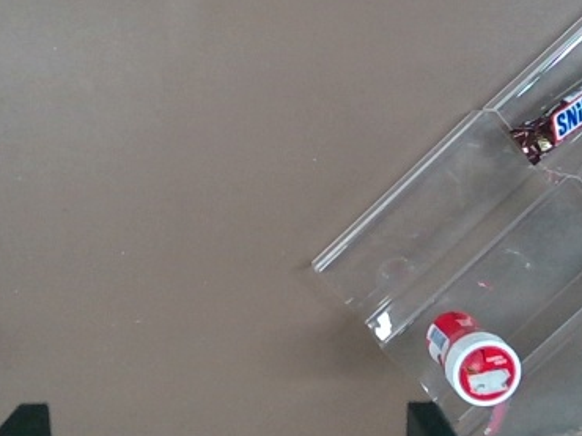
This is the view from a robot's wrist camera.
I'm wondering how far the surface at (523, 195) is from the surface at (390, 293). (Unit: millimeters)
159 millimeters
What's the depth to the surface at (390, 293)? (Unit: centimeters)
61.8 centimeters
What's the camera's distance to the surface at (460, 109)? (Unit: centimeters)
60.3 centimeters
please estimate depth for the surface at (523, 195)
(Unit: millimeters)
613 millimeters
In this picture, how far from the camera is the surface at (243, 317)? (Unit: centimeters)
61.9 centimeters
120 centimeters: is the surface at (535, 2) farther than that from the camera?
nope
